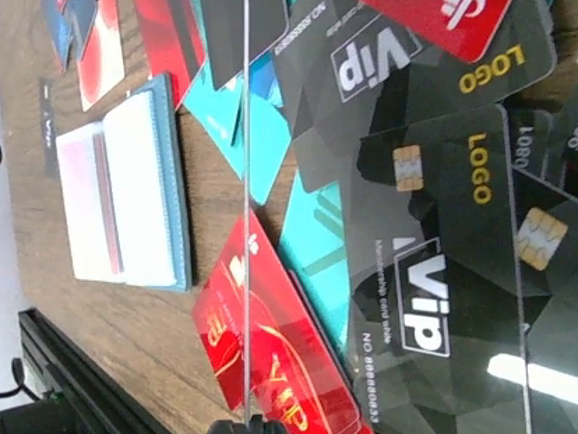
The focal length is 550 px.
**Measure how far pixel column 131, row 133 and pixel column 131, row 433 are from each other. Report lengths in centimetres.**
The segment joining pixel column 131, row 133 and pixel column 131, row 433 has a length of 22.6 cm.

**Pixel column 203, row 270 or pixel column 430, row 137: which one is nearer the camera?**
Depth-wise, of pixel column 203, row 270 and pixel column 430, row 137, the nearer is pixel column 430, row 137.

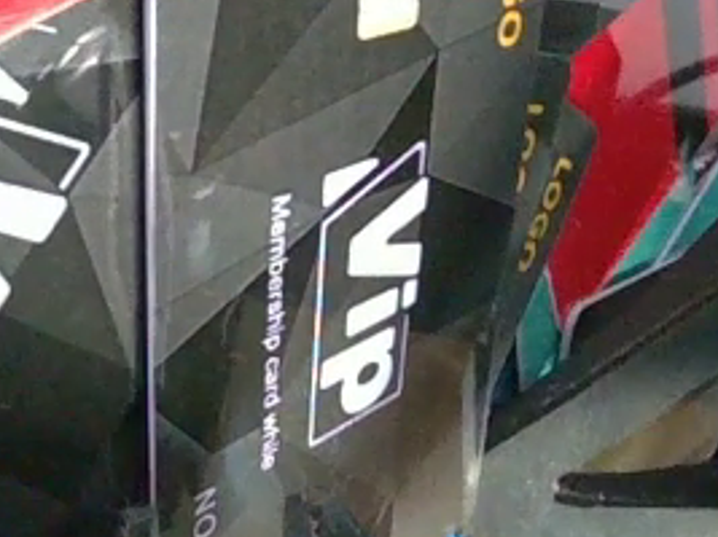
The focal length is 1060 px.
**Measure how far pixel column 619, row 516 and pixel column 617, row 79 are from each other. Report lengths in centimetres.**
The segment joining pixel column 619, row 516 and pixel column 617, row 79 has a length of 6.0 cm.

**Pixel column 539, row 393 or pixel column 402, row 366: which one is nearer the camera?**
Depth-wise, of pixel column 539, row 393 and pixel column 402, row 366, the nearer is pixel column 402, row 366.

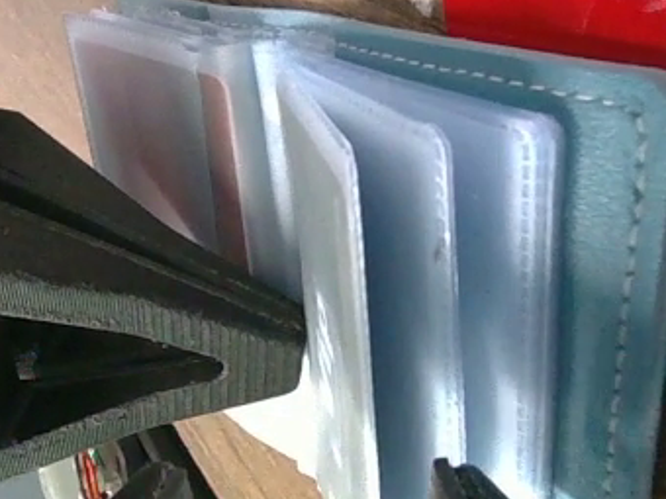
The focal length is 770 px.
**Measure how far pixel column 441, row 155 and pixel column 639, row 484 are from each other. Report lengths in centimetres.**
The segment joining pixel column 441, row 155 and pixel column 639, row 484 has a length of 4.4 cm.

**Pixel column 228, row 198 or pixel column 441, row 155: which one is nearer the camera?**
Depth-wise, of pixel column 228, row 198 and pixel column 441, row 155, the nearer is pixel column 441, row 155.

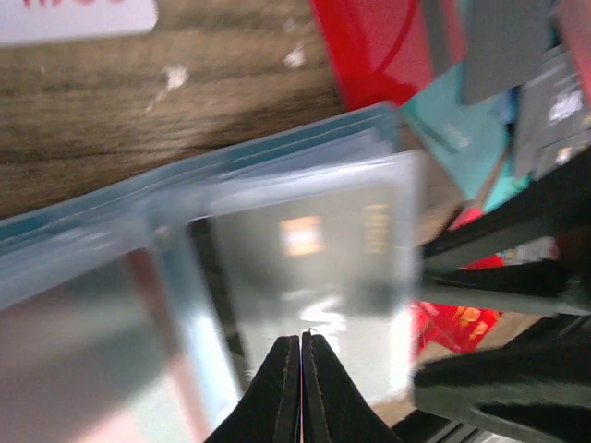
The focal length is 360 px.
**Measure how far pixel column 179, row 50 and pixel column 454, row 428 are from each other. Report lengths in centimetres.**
The segment joining pixel column 179, row 50 and pixel column 454, row 428 has a length of 31.8 cm.

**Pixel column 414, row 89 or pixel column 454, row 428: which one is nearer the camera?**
Depth-wise, of pixel column 414, row 89 and pixel column 454, row 428, the nearer is pixel column 414, row 89.

